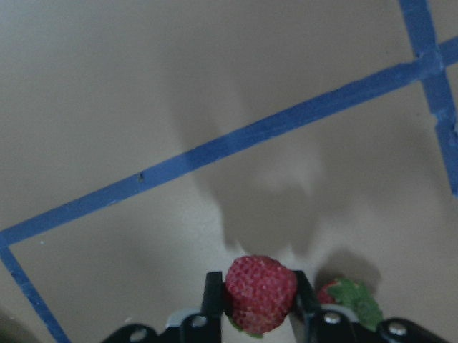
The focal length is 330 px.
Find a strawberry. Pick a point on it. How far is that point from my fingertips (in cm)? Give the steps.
Where the fingertips would meet: at (255, 292), depth ≈ 16.0 cm
Strawberry: at (261, 287), depth ≈ 13.4 cm
Forward = object depth − fingertip depth = 13.4 − 16.0 = -2.6 cm
Right of the fingertips ≈ 0.1 cm
Down from the fingertips ≈ -1.1 cm
Total distance = √(forward² + right² + down²) = √((-2.6)² + 0.1² + (-1.1)²) = 2.8 cm
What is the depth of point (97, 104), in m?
0.158
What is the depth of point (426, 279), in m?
0.165
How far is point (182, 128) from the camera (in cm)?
15.6
